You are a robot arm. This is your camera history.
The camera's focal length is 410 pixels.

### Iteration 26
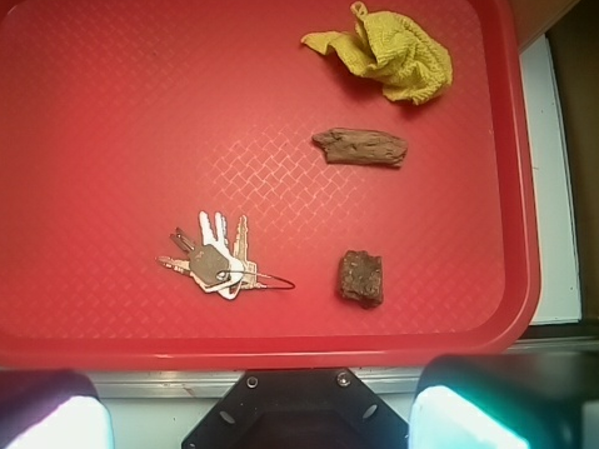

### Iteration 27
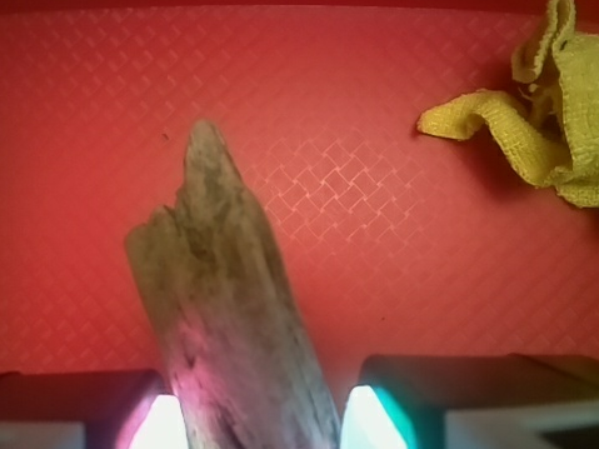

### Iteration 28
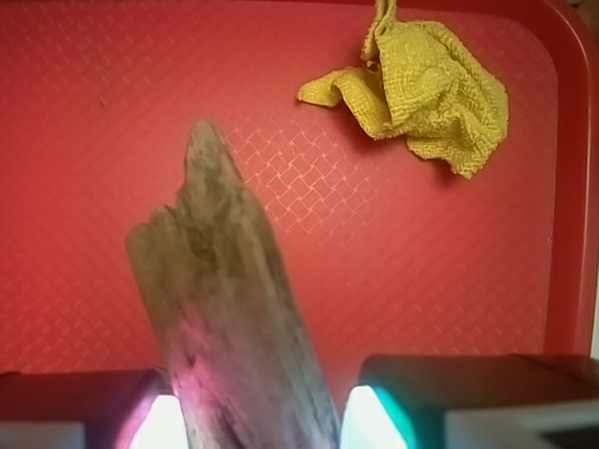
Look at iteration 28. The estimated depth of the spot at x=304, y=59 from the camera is 222 millimeters.
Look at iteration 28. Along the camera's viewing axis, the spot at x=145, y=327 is 212 millimeters out.
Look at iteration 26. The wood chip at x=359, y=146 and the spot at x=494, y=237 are 118 millimeters apart.
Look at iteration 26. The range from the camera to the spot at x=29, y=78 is 294 millimeters.
